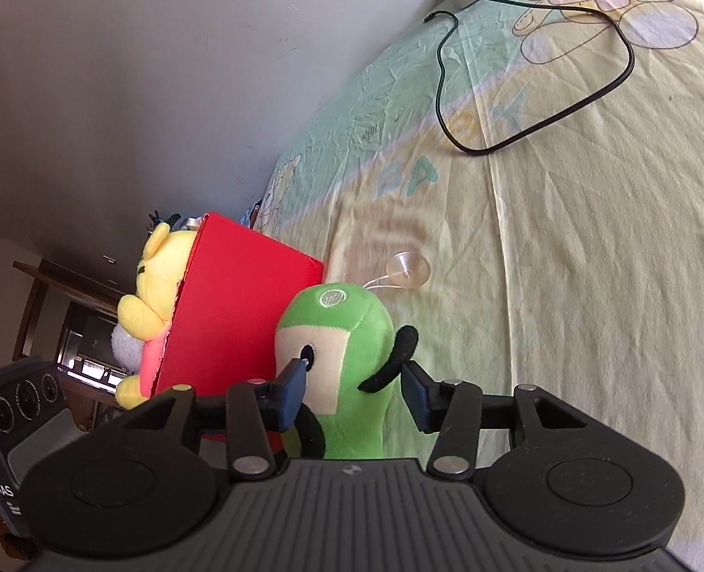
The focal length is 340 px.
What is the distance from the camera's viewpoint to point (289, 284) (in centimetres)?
31.9

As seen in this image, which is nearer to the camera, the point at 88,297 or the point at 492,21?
the point at 492,21

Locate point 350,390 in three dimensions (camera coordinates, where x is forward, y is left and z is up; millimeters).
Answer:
(139, 1, -44)

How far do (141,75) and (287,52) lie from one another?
1.143 ft

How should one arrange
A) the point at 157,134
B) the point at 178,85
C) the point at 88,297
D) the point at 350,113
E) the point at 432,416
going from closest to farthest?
1. the point at 432,416
2. the point at 350,113
3. the point at 178,85
4. the point at 157,134
5. the point at 88,297

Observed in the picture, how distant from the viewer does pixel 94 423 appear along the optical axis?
2058 millimetres

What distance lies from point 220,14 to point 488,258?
588 millimetres

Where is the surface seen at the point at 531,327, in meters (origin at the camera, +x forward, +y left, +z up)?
(0.147, -0.086, -0.020)

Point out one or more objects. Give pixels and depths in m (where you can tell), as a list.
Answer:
- toy (344, 333): 0.146 m
- clear suction cup (408, 268)
- red box (234, 313): 0.277 m

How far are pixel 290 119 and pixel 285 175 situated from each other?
0.143 metres

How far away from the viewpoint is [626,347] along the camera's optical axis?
0.340 ft

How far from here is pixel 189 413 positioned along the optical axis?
0.239 feet

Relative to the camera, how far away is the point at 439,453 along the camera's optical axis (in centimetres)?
6.0

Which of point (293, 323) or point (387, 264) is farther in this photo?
point (387, 264)

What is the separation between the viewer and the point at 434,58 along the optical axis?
1.039 ft

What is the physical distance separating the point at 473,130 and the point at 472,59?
0.339ft

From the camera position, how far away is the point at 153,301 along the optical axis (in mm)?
246

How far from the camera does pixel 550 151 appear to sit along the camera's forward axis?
0.165 meters
